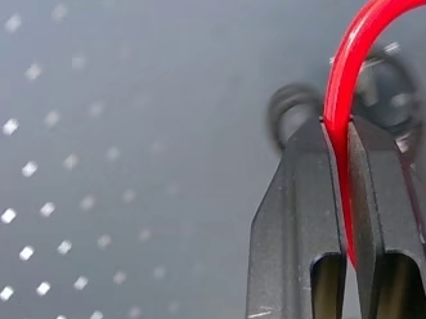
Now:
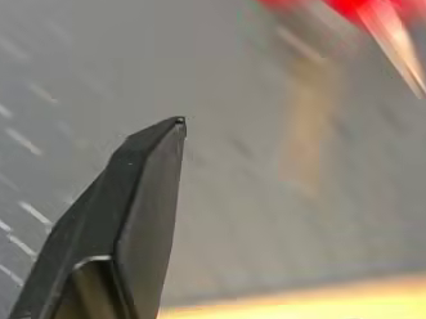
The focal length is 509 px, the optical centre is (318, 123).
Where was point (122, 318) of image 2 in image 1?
on the gripper
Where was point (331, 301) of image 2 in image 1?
out of view
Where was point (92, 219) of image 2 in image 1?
on the gripper
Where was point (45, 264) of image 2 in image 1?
on the gripper
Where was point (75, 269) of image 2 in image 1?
on the gripper
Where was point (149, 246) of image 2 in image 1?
on the gripper
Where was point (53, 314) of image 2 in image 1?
on the gripper
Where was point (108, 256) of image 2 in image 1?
on the gripper
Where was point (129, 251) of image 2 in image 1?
on the gripper
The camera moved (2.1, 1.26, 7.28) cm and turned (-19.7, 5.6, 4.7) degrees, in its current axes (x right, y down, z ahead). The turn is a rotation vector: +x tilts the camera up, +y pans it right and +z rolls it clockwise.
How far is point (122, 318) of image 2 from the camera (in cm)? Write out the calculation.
In image 1: it moves with the camera, so can't triangulate
Estimated depth ≈ 8.4 cm
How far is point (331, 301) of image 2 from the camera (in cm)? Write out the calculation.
In image 1: out of view, so can't triangulate
Estimated depth ≈ 33.7 cm
